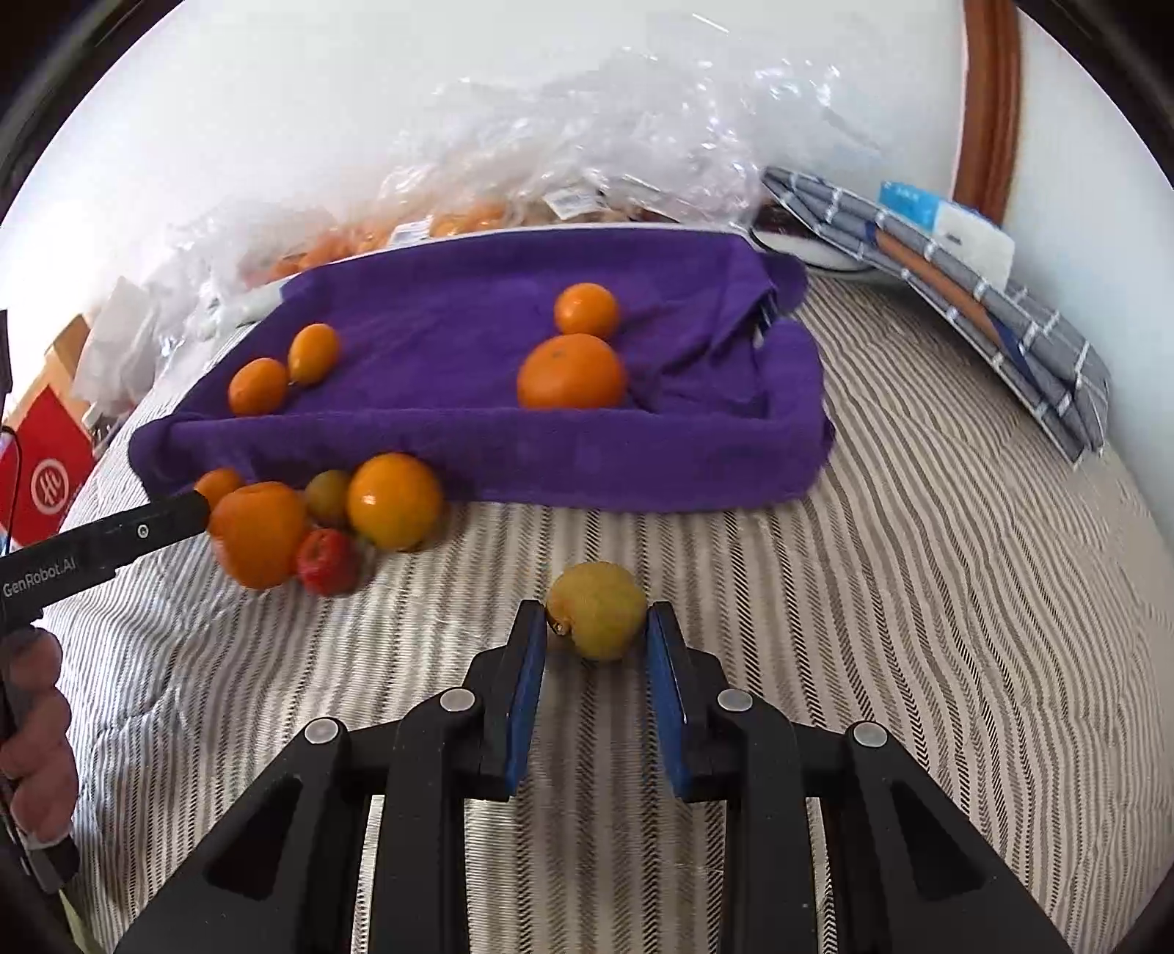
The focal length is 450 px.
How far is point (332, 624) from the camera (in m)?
0.135
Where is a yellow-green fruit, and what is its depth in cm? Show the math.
Position in the image: (596, 604)
Opposite edges: (563, 573), (633, 640)
Apparent size = √((633 − 563)² + (640 − 573)²) = 97 px
Physical size ≈ 2.5 cm
Distance = focal length × physical size / apparent size = 450 × 2.5 / 97 = 11.6 cm
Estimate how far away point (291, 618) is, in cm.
13.7
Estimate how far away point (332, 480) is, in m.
0.153
